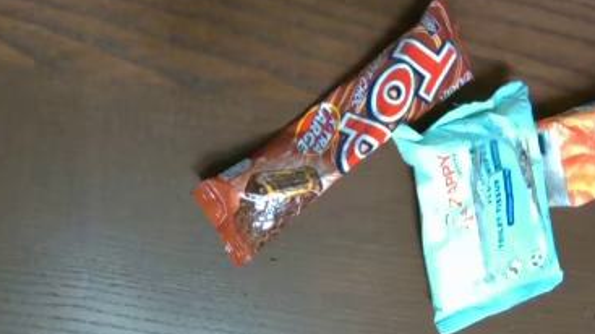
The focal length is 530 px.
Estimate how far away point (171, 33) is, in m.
0.29
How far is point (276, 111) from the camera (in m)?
0.30
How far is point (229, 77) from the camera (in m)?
0.29
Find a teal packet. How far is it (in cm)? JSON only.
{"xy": [474, 158], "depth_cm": 27.9}
